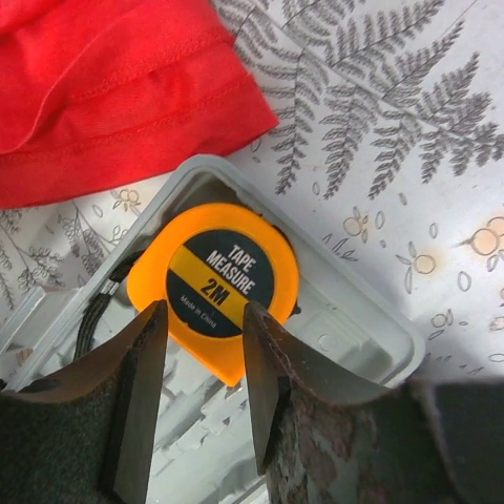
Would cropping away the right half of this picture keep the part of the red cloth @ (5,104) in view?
yes

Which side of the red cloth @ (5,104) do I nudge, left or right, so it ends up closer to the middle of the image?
left

